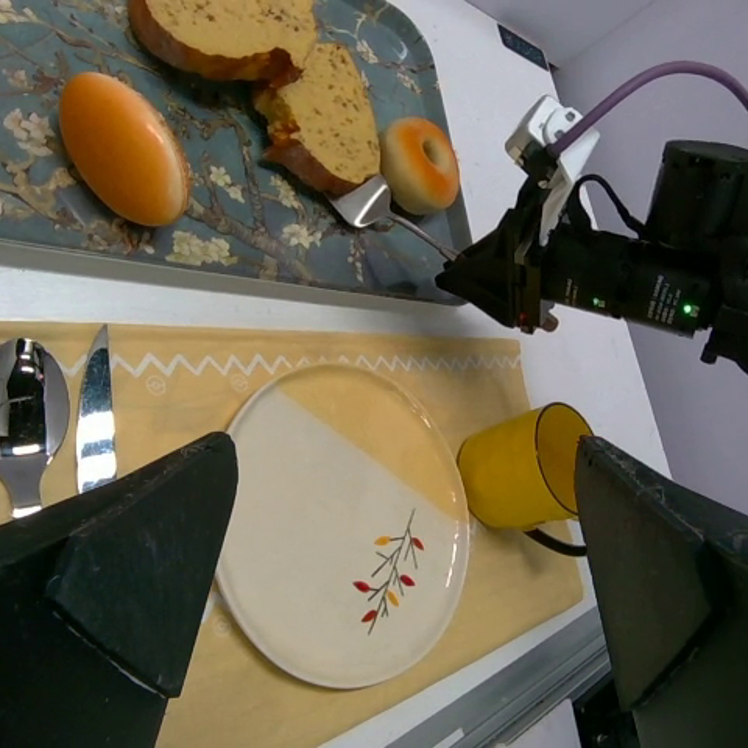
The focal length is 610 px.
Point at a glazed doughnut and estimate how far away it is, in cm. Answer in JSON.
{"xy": [421, 172], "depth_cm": 50.2}
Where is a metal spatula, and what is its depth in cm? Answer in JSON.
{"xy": [365, 206], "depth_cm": 46.8}
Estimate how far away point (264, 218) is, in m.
0.423
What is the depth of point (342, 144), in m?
0.455
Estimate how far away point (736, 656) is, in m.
0.071
